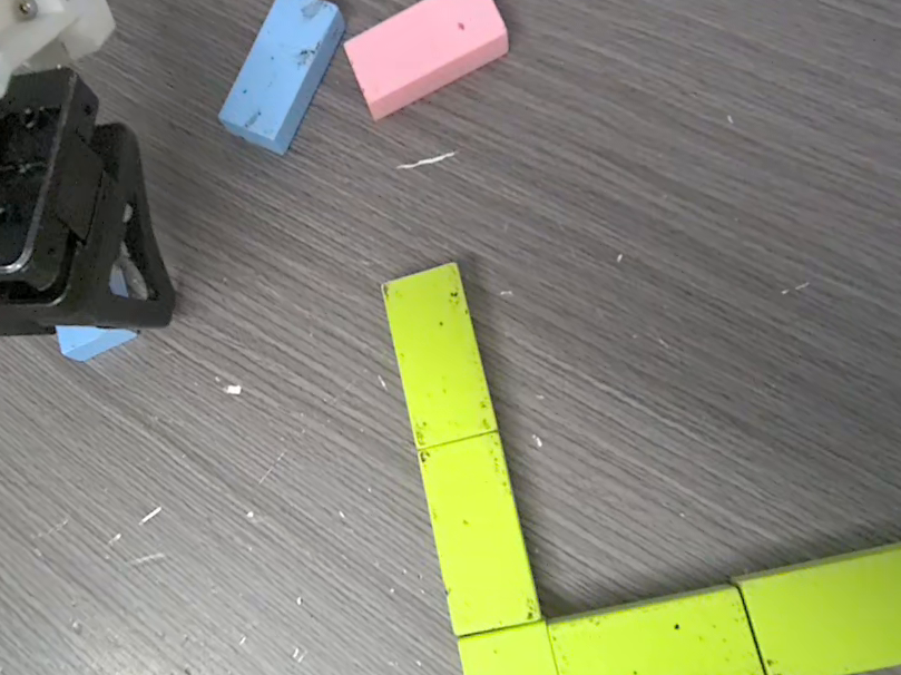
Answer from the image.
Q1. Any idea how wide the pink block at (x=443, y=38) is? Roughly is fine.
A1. 3 cm

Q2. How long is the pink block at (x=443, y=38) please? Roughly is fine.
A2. 6 cm

